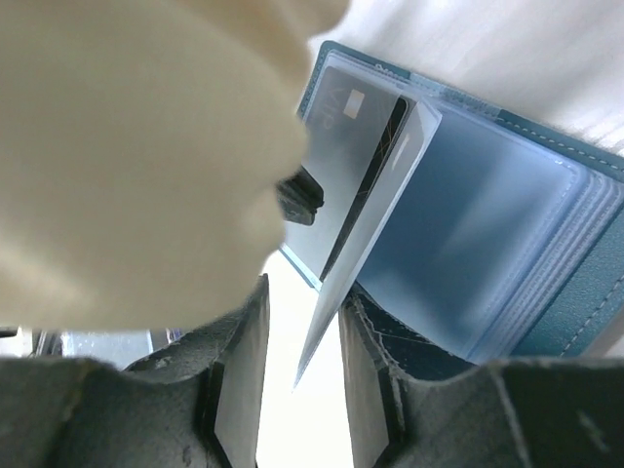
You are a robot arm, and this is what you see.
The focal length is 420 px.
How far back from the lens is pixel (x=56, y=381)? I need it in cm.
3.3 cm
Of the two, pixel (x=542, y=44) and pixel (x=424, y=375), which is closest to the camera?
Pixel (x=424, y=375)
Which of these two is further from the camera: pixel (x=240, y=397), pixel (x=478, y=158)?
Pixel (x=478, y=158)
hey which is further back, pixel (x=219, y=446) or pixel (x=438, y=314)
Pixel (x=438, y=314)
